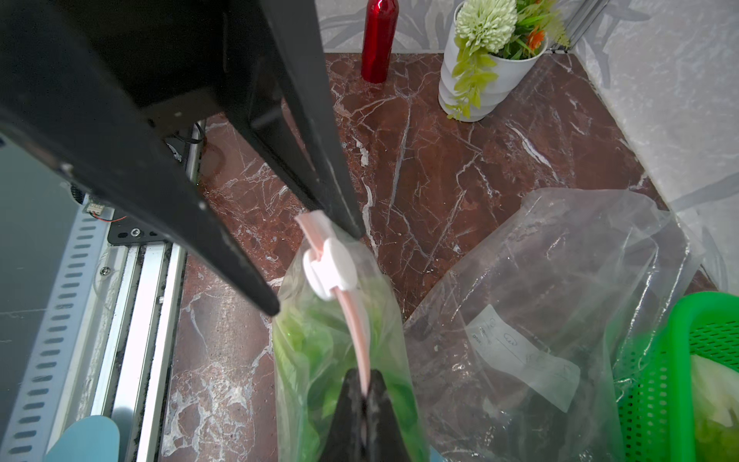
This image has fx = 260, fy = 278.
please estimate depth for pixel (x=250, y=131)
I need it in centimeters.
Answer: Close to 10.9 centimeters.
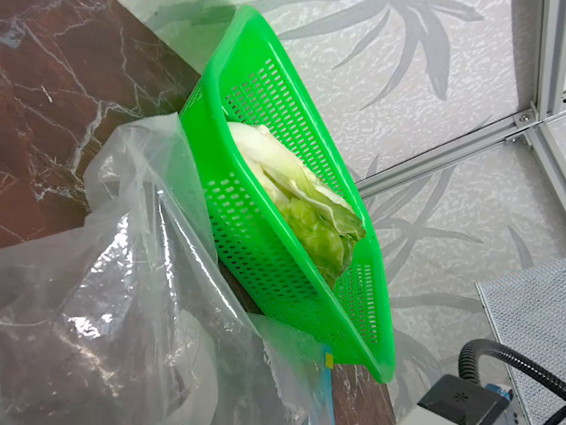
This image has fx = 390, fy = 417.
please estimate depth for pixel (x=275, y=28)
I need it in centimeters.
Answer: Close to 53.2 centimeters.
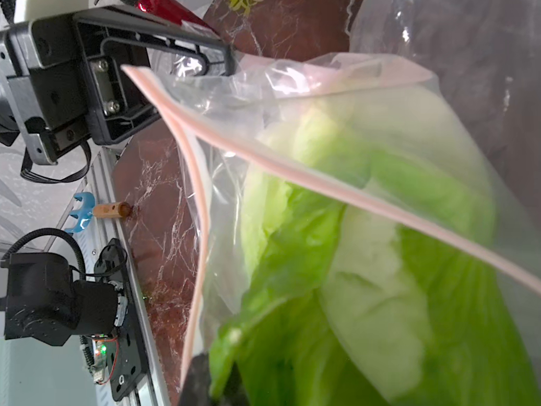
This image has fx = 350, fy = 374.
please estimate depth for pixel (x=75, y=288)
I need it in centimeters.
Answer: Close to 40.9 centimeters.
